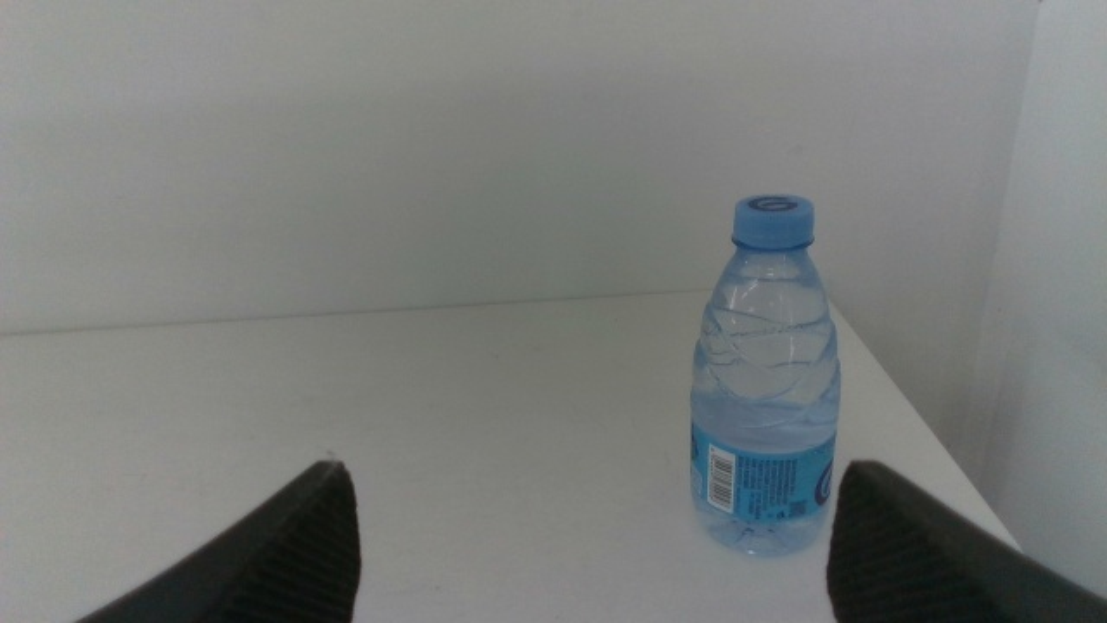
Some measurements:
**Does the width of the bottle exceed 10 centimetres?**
no

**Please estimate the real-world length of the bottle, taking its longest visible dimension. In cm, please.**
16.5

